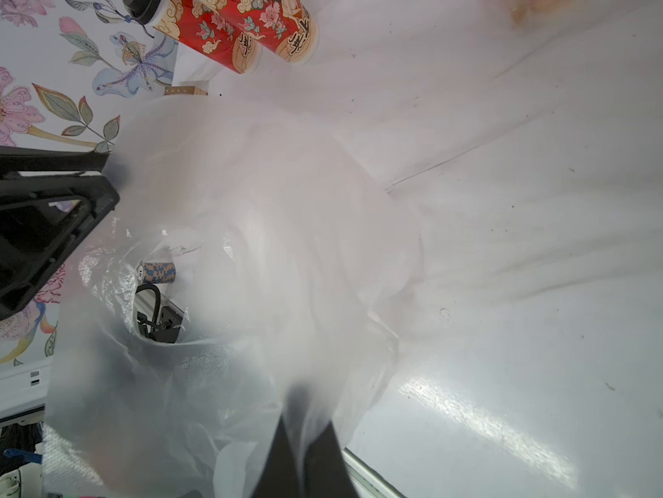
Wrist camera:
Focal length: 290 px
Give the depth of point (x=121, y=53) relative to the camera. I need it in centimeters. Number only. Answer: 57.7
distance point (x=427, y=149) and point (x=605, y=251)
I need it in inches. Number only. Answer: 6.1
